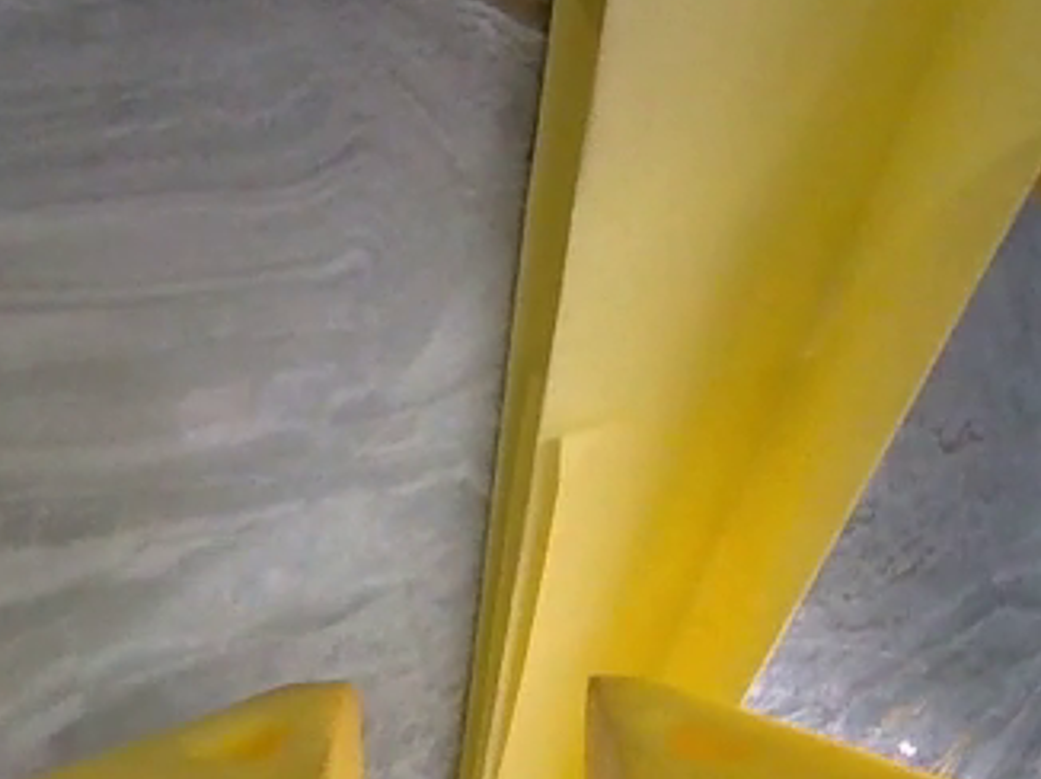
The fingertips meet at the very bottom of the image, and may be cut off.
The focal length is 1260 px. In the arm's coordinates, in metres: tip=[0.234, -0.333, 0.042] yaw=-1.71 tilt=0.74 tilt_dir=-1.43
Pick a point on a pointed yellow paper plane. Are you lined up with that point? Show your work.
Pointed yellow paper plane: pixel (812, 43)
Where the gripper would land, going straight down: (273, 611)
Gap right in the picture ≈ 0.068 m
Gap up in the picture ≈ 0.047 m
Picture right, in the arm's axes = (cos(yaw), sin(yaw)) = (cos(-1.71), sin(-1.71)) = (-0.139, -0.990)
Picture up, in the arm's axes = (-sin(yaw), cos(yaw)) = (0.990, -0.139)
Move = gap right * picture right + gap up * picture up = 0.068 * (-0.139, -0.990) + 0.047 * (0.990, -0.139) = (0.037, -0.074) m
New position = tip + move = (0.234, -0.333) + (0.037, -0.074) = (0.271, -0.407) m
Distance to move = sqrt(0.037^2 + (-0.074)^2) = 0.083 m
Lined up (within 0.02 m)? 0.083 >= 0.02, so no
